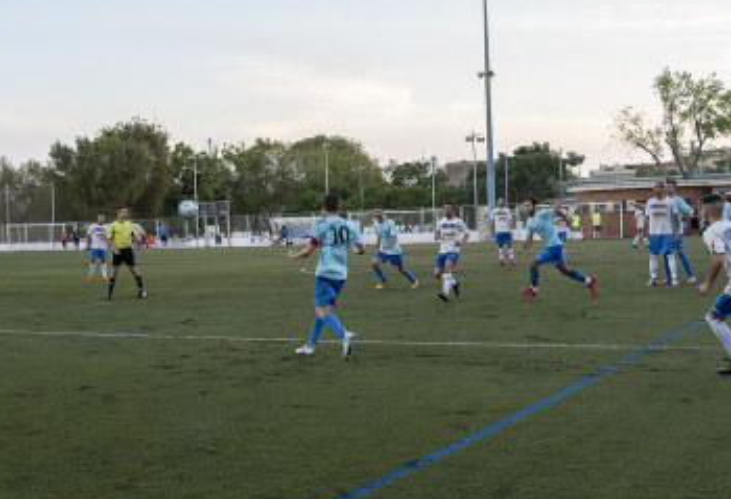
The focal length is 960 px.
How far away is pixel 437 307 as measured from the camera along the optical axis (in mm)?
16816

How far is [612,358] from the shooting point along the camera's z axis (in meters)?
10.3

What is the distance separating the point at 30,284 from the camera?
88.7 feet

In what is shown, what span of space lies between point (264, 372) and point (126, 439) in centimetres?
304

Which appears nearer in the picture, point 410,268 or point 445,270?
point 445,270

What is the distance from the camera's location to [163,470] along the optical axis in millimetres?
6246

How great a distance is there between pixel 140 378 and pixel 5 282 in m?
20.0

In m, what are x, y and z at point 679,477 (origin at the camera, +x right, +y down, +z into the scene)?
(1.84, 1.33, 5.66)

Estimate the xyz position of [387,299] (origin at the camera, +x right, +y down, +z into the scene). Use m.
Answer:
(0.44, 0.98, 18.96)

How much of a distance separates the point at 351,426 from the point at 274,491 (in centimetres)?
170

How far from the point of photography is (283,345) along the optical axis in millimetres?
12320

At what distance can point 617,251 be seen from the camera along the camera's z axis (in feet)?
118

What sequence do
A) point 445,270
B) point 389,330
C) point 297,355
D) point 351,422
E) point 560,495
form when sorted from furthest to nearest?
point 445,270, point 389,330, point 297,355, point 351,422, point 560,495

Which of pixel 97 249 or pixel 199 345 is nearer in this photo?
pixel 199 345

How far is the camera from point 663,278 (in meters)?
20.3

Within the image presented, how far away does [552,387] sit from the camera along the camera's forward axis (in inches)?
343

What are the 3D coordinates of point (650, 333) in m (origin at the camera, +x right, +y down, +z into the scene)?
(3.65, 1.06, 12.25)

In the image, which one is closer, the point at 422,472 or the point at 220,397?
the point at 422,472

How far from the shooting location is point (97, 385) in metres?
9.71

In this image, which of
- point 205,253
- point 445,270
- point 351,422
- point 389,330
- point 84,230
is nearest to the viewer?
point 351,422

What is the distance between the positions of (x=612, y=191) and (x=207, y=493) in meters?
59.3

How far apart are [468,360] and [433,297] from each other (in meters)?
8.39

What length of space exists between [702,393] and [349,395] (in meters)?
3.05
